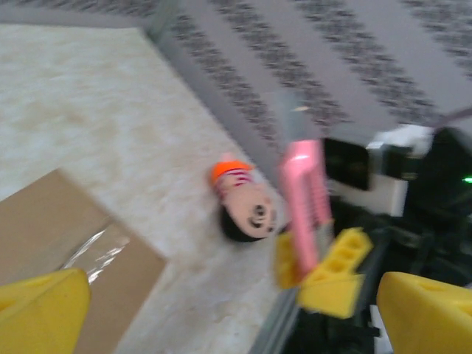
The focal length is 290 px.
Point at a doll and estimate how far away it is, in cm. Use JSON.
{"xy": [248, 215], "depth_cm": 51.1}
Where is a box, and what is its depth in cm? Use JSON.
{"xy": [54, 228], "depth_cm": 22.8}
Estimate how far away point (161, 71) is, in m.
0.727
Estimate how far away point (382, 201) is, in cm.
21.9
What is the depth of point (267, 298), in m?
0.538
